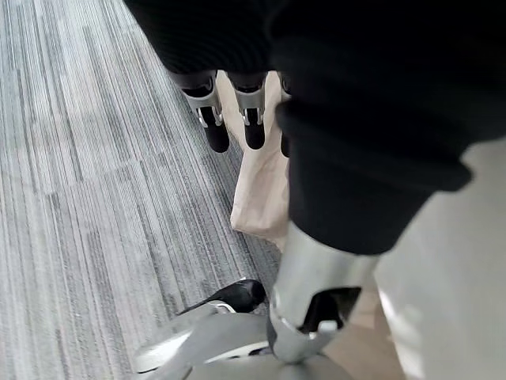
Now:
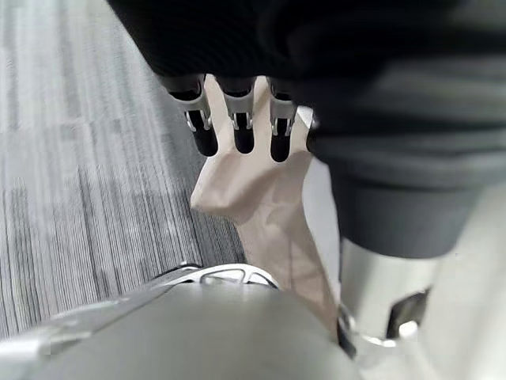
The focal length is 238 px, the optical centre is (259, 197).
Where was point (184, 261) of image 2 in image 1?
[242, 277]
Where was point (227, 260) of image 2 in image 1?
hidden
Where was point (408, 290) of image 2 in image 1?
on the gripper
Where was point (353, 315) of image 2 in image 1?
on the gripper
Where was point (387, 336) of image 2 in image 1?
on the gripper
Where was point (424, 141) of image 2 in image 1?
moved
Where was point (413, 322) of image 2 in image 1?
on the gripper
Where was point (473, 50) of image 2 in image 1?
on the gripper
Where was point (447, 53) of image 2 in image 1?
on the gripper
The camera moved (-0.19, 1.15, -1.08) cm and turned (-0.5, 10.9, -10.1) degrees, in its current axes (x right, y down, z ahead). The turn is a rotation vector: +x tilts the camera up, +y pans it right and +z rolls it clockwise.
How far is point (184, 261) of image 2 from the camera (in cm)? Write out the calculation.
Match in image 1: (242, 277)
Lens distortion: small
Corrected for the turn = (242, 277) rotated by (0.5, -10.9, 10.1) degrees = (181, 269)
Shift in y = 269 - 261 = 8 px, too small to triangulate
Depth ≈ 44.0 cm
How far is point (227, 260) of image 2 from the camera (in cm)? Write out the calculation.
Match in image 1: hidden, so can't triangulate
Depth ≈ 45.9 cm
